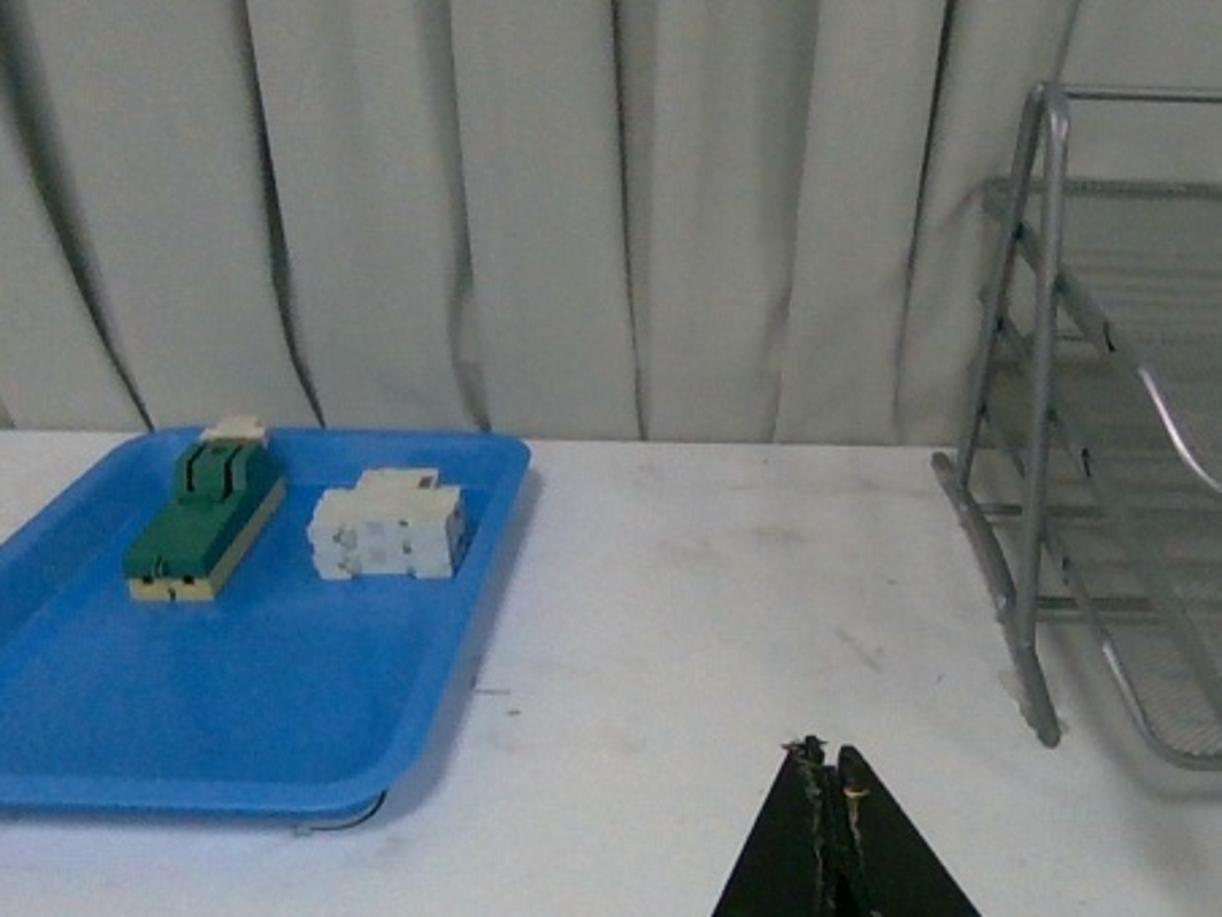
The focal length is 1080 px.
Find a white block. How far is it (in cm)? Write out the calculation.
Position in the image: (390, 526)
Edge pixels: (309, 525), (463, 522)
Size in the image = sqrt((463 - 309)^2 + (525 - 522)^2) = 154 px
Physical size: about 8.3 cm
Distance = focal length * physical size / size in the image = 1080 * 8.3 / 154 = 58.2 cm
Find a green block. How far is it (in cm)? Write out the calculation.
Position in the image: (204, 515)
Edge pixels: (172, 495), (250, 548)
Size in the image = sqrt((250 - 172)^2 + (548 - 495)^2) = 94 px
Physical size: about 5.6 cm
Distance = focal length * physical size / size in the image = 1080 * 5.6 / 94 = 64.3 cm
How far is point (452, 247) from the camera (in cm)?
66.7
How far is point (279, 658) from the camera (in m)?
0.543
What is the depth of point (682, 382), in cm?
72.2
